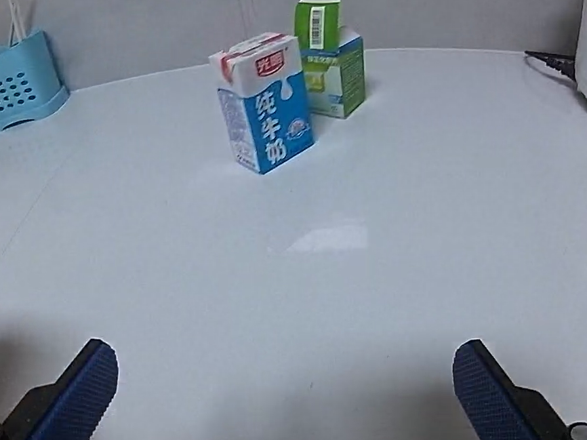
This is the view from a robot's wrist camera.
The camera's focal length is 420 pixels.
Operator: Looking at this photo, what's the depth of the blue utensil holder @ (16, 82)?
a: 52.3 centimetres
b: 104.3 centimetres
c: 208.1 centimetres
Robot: a
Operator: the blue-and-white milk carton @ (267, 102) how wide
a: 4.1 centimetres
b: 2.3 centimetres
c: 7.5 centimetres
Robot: c
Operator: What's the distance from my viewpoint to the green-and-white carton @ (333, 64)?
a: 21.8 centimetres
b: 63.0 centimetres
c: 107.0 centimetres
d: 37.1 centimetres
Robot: d
